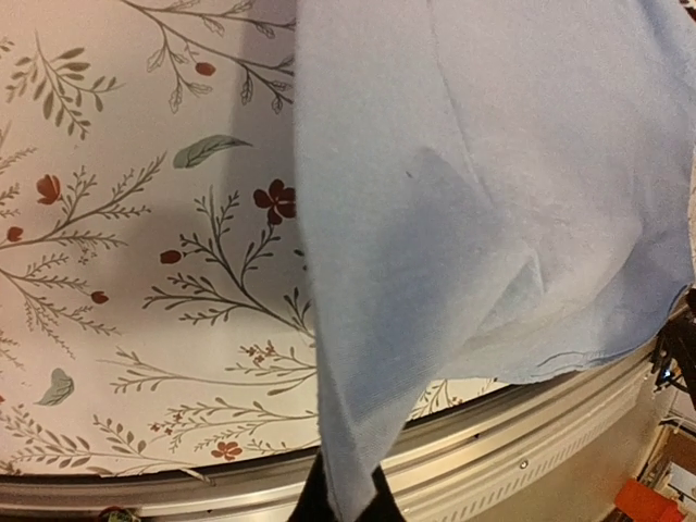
**Question:** Length of the straight line joining the spot at x=475, y=179 and the spot at x=117, y=452 in metres? Reply in plain English.
**Answer:** In the real scene, the spot at x=475, y=179 and the spot at x=117, y=452 are separated by 0.226 meters, point to point.

**Question:** Distance from camera to the spot at x=532, y=313: does it exceed 0.09 meters? Yes or no?
**Answer:** yes

**Question:** camera to the spot at x=117, y=452 distance pls
Measure in metres. Reply in plain English.
**Answer:** The z-distance from the camera to the spot at x=117, y=452 is 0.144 meters.

**Question:** I need to know: is the spot at x=475, y=179 nearer the camera than the spot at x=34, y=132 is? Yes or no?
**Answer:** no

**Question:** how far away is the spot at x=497, y=405 from the camera in this shot
Measure in metres. Reply in plain English.
**Answer:** The spot at x=497, y=405 is at a depth of 0.246 meters.

**Question:** I want to know how far the spot at x=438, y=295 is from the camera. Measure in metres. Reply in plain English.
**Answer:** The camera is separated from the spot at x=438, y=295 by 0.169 meters.

